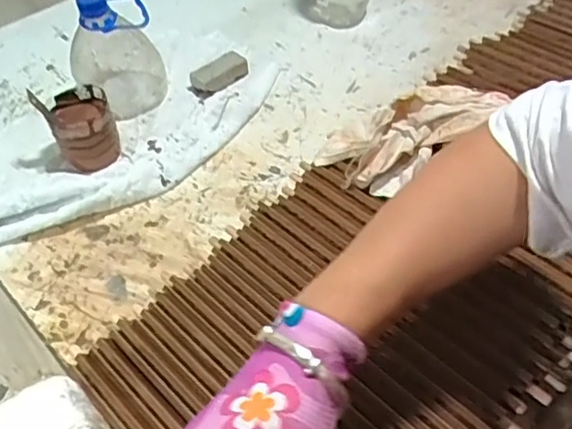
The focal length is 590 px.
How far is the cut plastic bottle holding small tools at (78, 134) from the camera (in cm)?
62.0
